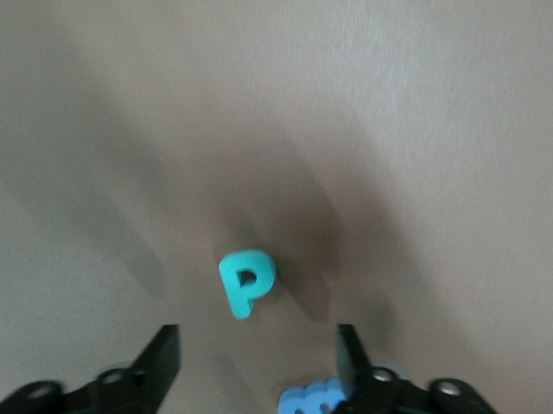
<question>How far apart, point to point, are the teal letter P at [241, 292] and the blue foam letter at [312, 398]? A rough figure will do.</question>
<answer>About 68 millimeters.</answer>
